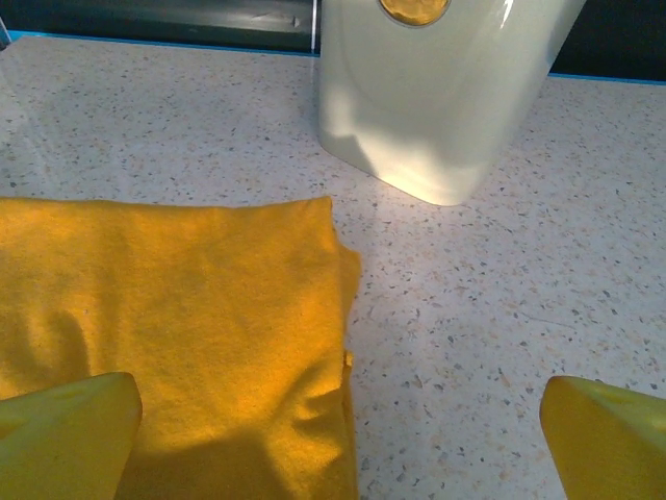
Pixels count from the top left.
finger-to-cloth at x=221, y=304 gap: 3 inches
